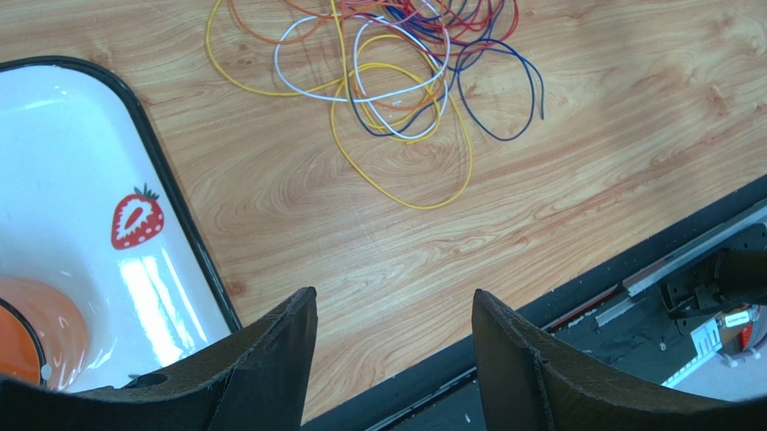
Operator: If a portrait-mode effect kept the foreground crisp and blurred the background, which of the black rail at pixel (x=547, y=310) or the orange cup at pixel (x=11, y=332) would end up sharper?
Robot: the orange cup
Operator: Does the black rail at pixel (x=547, y=310) appear somewhere other than left of the photo's centre?
Robot: yes
Operator: If the robot visits the black rail at pixel (x=547, y=310) first and then the orange cup at pixel (x=11, y=332), which way does it travel between them, left or right?
Robot: left
Operator: If a spotlight crossed the photo starting at the left edge, would it light the orange cup at pixel (x=11, y=332) before or after lighting the centre?
Robot: before
